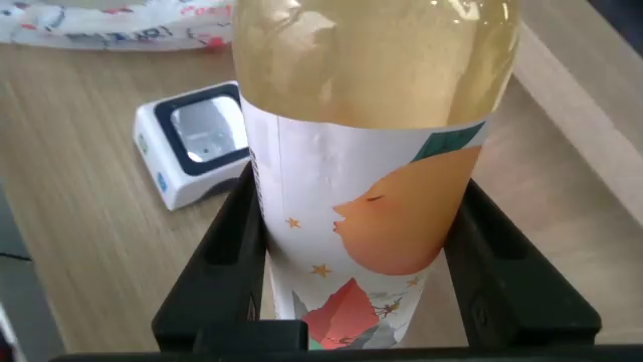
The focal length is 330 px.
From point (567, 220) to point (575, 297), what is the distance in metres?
0.409

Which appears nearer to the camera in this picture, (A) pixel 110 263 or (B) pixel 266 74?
(B) pixel 266 74

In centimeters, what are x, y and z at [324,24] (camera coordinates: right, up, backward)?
(0.1, 2.9, -6.0)

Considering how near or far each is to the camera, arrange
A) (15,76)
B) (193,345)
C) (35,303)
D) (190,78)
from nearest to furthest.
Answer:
1. (193,345)
2. (35,303)
3. (15,76)
4. (190,78)

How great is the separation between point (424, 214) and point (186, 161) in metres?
0.264

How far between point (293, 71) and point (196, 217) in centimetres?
30.8

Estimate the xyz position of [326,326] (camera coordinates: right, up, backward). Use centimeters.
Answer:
(0.2, -5.0, -11.2)

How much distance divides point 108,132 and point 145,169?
5.8 cm

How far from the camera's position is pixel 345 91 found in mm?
61

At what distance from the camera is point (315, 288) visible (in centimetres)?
9.6

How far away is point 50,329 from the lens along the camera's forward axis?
0.250 meters

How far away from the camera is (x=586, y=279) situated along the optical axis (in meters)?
0.396

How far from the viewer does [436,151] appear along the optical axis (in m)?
0.069

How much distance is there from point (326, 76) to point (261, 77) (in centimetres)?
1.4

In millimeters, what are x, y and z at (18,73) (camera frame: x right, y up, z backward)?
(-310, 109, -336)

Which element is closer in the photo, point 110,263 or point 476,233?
point 476,233

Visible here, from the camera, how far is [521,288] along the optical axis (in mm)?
70

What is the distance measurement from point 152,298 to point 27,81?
0.260 m

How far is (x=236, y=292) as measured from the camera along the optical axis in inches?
2.81

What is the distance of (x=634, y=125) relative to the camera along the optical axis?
0.206 m

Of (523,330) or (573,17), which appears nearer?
(523,330)

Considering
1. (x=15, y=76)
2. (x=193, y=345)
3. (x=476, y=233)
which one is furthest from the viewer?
(x=15, y=76)

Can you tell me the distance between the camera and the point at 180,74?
417mm
